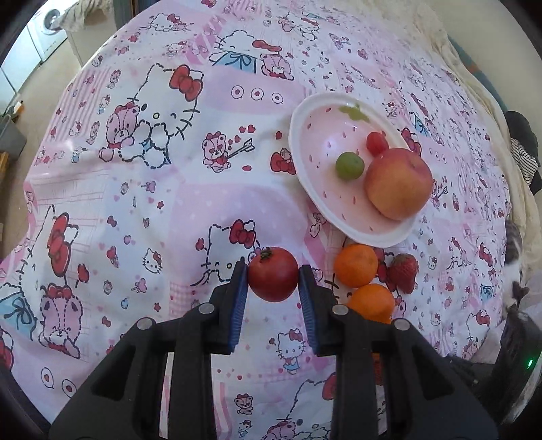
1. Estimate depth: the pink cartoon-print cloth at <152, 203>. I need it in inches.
It's about 5.7 inches away.
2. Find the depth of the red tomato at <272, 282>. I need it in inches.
That's 4.3 inches.
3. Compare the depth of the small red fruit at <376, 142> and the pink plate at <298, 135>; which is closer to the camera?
Pretty sure it's the pink plate.
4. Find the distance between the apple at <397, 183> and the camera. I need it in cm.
It's roughly 17.6 centimeters from the lens.
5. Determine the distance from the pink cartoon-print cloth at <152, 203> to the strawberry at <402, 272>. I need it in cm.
About 24.9 centimeters apart.
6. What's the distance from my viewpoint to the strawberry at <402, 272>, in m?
It's about 0.187 meters away.
